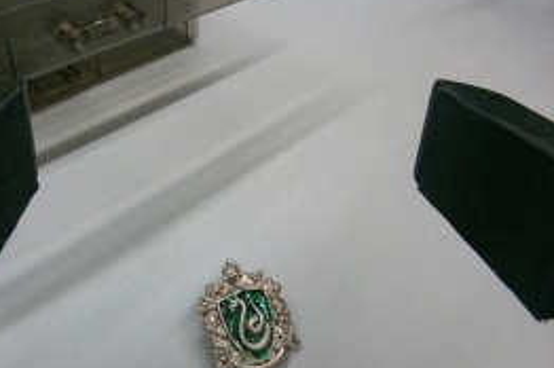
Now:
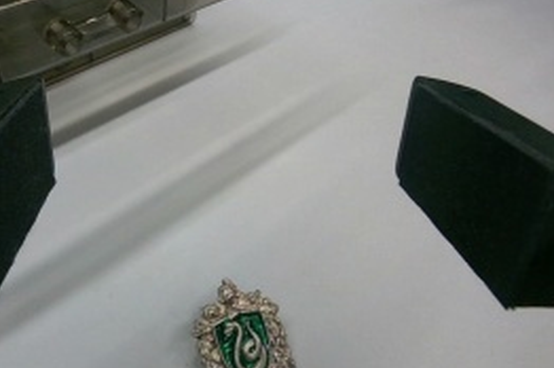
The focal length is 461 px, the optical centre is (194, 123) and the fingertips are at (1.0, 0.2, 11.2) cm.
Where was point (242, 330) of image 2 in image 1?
[246, 306]
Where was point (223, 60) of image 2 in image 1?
[225, 73]
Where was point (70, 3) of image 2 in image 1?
[79, 6]
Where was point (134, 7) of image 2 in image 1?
[136, 9]
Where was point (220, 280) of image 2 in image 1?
[224, 261]
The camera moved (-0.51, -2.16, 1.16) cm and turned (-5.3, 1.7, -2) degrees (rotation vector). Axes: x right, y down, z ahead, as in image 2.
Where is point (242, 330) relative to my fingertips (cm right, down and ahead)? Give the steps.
Match in image 1: (246, 306)
Lens distortion: small
Without the rotation = (246, 306) rotated by (5.3, -1.7, 2) degrees = (225, 259)
Parallax in y = 259 - 330 = -71 px
Pixels from centre = 259 - 123 = 136 px
Depth = (focal length × move down - pixels from centre × move ahead) / parallax = (461 × (-2.16) - 136 × 1.16) / (-71) = (-995.76 - 157.76) / (-71) = -1153.52 / (-71) = 16.2 cm
Right of the camera = (x - centre x) × depth / focal length = (242 - 194) × 16.2 / 461 = 1.7 cm
Down from the camera = (y - centre y) × depth / focal length = (330 - 123) × 16.2 / 461 = 7.3 cm
Offset = (right, down, depth) - fingertips = (1.7, 7.3, 16.2) - (1.0, 0.2, 11.2) = (0.7, 7.1, 5.0) cm
If I closed now, would that point be between the fingertips? no
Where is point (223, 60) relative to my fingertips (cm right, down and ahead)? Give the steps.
Match in image 1: (225, 73)
Lens distortion: small
Without the rotation = (225, 73) rotated by (5.3, -1.7, 2) degrees = (214, 30)
Parallax in y = 30 - 60 = -30 px
Pixels from centre = 30 - 123 = -93 px
Depth = (focal length × move down - pixels from centre × move ahead) / parallax = (461 × (-2.16) - (-93) × 1.16) / (-30) = (-995.76 - (-107.88)) / (-30) = -887.88 / (-30) = 29.6 cm
Right of the camera = (x - centre x) × depth / focal length = (223 - 194) × 29.6 / 461 = 1.9 cm
Down from the camera = (y - centre y) × depth / focal length = (60 - 123) × 29.6 / 461 = -4.0 cm
Offset = (right, down, depth) - fingertips = (1.9, -4.0, 29.6) - (1.0, 0.2, 11.2) = (0.9, -4.2, 18.4) cm
If I closed now, would that point be between the fingertips? no
